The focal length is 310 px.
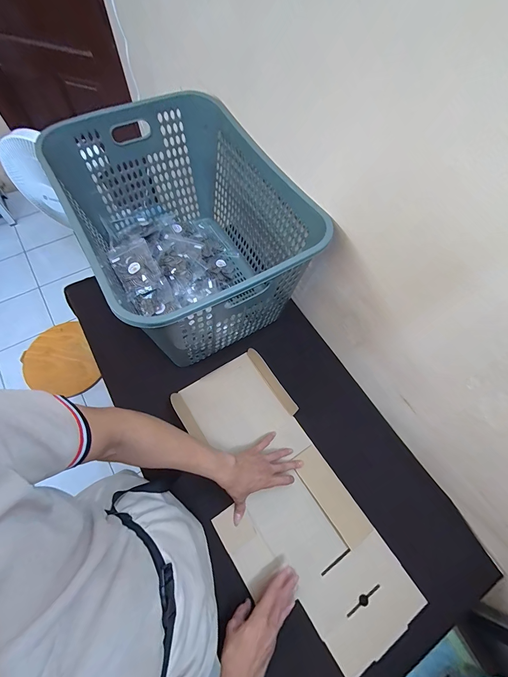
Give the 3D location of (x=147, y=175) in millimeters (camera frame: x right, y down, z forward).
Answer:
(-292, -449, 844)

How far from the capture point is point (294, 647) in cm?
55.3

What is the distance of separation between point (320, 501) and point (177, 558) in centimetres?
36.3

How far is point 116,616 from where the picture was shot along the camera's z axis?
287 millimetres

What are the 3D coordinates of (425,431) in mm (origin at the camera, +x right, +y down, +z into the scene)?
(347, 187, 623)

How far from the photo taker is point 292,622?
57.4 cm

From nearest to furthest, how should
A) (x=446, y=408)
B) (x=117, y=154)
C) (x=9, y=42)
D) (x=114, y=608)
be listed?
(x=114, y=608), (x=446, y=408), (x=117, y=154), (x=9, y=42)

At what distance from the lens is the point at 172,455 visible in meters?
0.467

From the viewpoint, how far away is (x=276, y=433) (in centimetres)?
73.8

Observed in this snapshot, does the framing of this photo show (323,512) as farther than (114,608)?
Yes

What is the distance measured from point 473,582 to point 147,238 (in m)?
1.033

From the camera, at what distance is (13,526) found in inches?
8.86

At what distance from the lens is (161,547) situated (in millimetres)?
433

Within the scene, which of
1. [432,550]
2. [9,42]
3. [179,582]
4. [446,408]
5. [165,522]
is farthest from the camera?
[9,42]

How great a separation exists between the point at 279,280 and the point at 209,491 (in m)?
0.459

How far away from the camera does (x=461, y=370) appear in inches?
19.37

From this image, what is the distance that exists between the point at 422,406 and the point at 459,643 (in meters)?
0.740

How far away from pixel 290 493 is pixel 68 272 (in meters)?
1.928

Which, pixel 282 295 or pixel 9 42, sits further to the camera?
pixel 9 42

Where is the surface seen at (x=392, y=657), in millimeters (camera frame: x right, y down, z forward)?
(250, 576, 555)

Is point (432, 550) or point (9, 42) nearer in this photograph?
point (432, 550)

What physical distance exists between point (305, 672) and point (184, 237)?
99.5 cm

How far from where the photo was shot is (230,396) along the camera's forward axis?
0.772 metres
